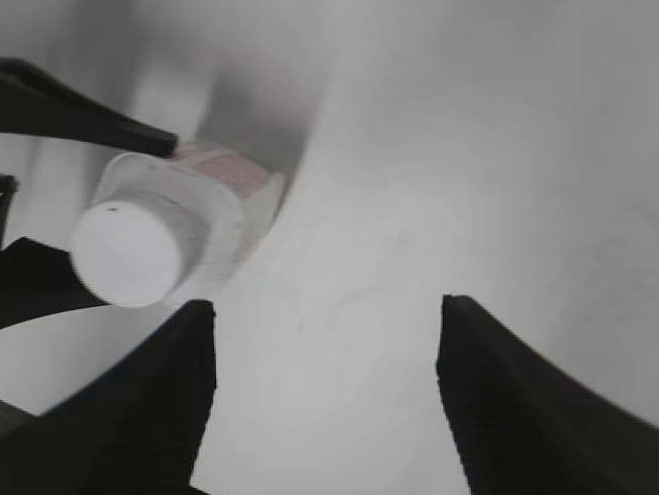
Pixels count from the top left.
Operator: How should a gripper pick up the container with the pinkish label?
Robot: Grip it gently but firmly around its body, without squeezing hard enough to dent it.
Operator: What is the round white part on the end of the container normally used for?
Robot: It is a cap, used to close the container and keep its contents inside.
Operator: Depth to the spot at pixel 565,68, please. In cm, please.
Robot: It's roughly 23.6 centimetres from the lens.
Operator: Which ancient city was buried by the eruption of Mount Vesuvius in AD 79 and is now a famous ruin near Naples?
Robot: The city was Pompeii.
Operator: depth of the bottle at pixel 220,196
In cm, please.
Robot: Looks like 19.5 centimetres.
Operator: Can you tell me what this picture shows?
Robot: A whitish bottle with a white cap and a pinkish label is between black gripper fingers on the left, above a pale surface, with two more dark fingertips at the bottom.
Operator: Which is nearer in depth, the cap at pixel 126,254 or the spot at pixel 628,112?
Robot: The cap at pixel 126,254 sits closer.
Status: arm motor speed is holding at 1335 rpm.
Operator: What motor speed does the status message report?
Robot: 1335 rpm
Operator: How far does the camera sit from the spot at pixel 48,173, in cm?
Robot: It's about 30.9 centimetres away.
